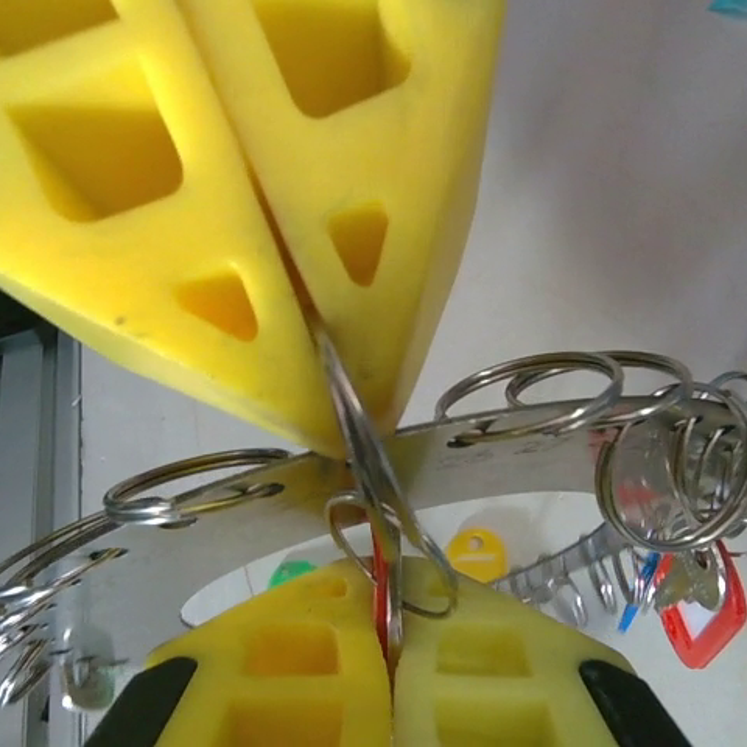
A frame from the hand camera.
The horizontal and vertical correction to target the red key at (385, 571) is 0.1 cm to the left and 1.6 cm up.
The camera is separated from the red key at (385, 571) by 7.7 cm.
